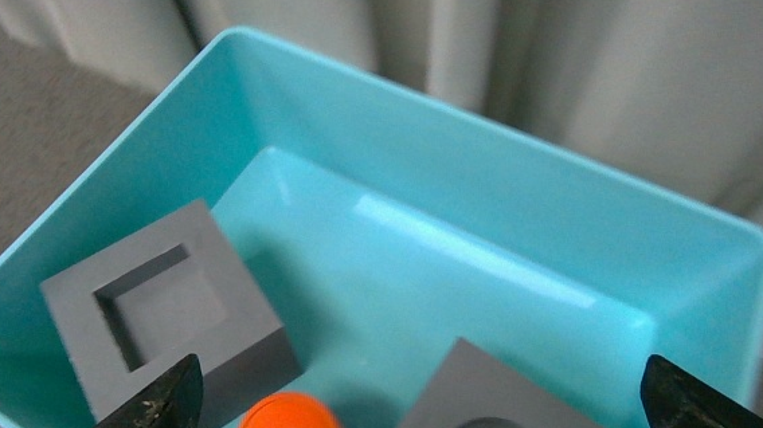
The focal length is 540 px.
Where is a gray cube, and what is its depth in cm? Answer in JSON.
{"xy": [168, 293], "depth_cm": 27.3}
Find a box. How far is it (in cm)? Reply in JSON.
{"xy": [400, 223], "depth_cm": 36.8}
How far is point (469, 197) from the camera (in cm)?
33.4
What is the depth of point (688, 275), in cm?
28.7
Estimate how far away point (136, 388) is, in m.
0.236
